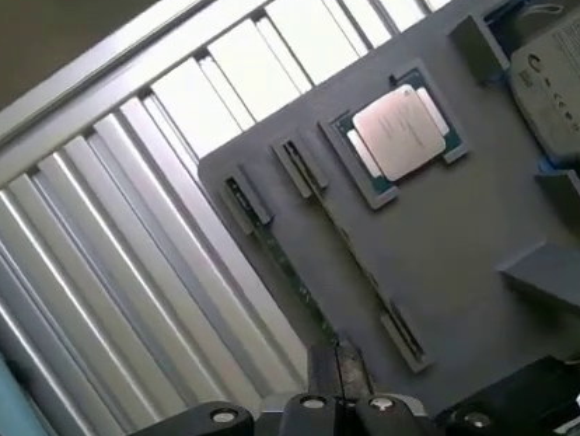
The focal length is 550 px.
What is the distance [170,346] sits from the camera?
1.094ft

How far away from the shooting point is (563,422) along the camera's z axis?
0.24m

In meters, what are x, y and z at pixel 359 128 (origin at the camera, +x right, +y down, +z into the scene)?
(0.038, -0.049, 0.299)

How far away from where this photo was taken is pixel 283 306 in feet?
1.07

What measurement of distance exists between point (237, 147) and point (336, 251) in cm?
8.3

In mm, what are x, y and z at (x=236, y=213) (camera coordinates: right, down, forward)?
(-29, -2, 294)

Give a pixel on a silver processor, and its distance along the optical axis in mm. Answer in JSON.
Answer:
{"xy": [402, 133], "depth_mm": 299}

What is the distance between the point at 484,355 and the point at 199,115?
0.708 ft

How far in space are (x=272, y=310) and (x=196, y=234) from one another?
0.209 feet

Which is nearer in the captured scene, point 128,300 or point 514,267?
point 514,267

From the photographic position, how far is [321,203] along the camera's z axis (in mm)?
316

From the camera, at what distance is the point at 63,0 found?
3.759 ft

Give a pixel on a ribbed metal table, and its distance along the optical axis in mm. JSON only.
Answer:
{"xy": [122, 230], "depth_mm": 331}

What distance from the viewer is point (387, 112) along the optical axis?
0.980 feet

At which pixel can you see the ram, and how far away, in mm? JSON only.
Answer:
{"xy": [285, 265], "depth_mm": 308}

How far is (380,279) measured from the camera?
0.32 m

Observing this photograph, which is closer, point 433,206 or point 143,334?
point 433,206

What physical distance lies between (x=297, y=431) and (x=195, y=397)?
0.26m

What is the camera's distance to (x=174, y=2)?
0.32m

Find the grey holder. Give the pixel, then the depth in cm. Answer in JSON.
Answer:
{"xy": [457, 246], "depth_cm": 31.5}

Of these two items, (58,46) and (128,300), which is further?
(58,46)
